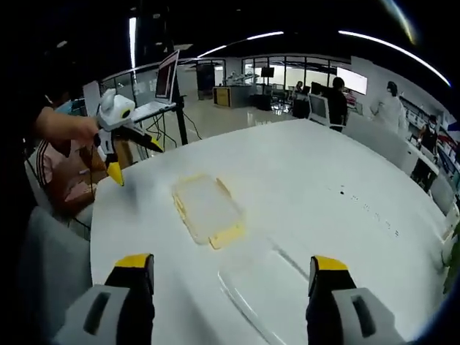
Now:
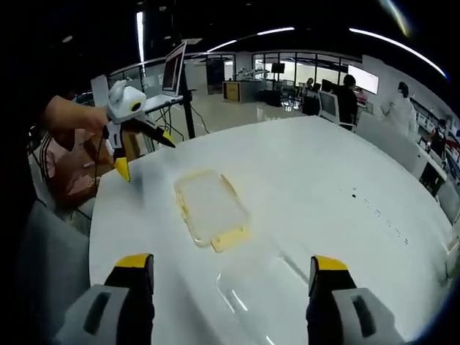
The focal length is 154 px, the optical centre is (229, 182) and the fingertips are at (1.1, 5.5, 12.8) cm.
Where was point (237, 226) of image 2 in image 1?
[232, 224]
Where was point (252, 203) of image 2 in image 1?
[246, 203]
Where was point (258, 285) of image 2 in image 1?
[256, 279]
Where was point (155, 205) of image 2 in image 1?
[152, 208]
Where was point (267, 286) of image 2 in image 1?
[264, 280]
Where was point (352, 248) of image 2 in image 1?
[345, 242]
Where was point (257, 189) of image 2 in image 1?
[250, 190]
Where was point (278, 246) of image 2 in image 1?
[272, 241]
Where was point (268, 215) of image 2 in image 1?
[262, 213]
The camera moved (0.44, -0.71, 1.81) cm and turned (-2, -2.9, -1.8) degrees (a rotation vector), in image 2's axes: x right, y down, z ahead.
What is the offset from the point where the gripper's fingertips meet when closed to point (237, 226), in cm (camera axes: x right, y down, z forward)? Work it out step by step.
Same point in image 1: (232, 224)
Lens distortion: small
Without the rotation = (232, 224) rotated by (2, 2.9, 1.8) degrees = (239, 219)
Shift in y = 219 - 226 = -7 px, too small to triangulate
Estimated depth ~ 25.5 cm
Right of the camera = (x - centre x) * depth / focal length = (237 - 229) * 25.5 / 154 = 1.3 cm
Down from the camera = (y - centre y) * depth / focal length = (226 - 182) * 25.5 / 154 = 7.3 cm
Offset = (right, down, depth) - fingertips = (1.3, 7.3, 25.5) - (1.1, 5.5, 12.8) = (0.2, 1.8, 12.7) cm
Between the fingers? no
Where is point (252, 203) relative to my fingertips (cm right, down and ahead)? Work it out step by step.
Same point in image 1: (246, 203)
Lens distortion: small
Without the rotation = (246, 203) rotated by (2, 2.9, 1.8) degrees = (253, 198)
Shift in y = 198 - 203 = -5 px, too small to triangulate
Estimated depth ~ 29.5 cm
Right of the camera = (x - centre x) * depth / focal length = (252 - 229) * 29.5 / 154 = 4.4 cm
Down from the camera = (y - centre y) * depth / focal length = (203 - 182) * 29.5 / 154 = 4.0 cm
Offset = (right, down, depth) - fingertips = (4.4, 4.0, 29.5) - (1.1, 5.5, 12.8) = (3.3, -1.5, 16.7) cm
Between the fingers? no
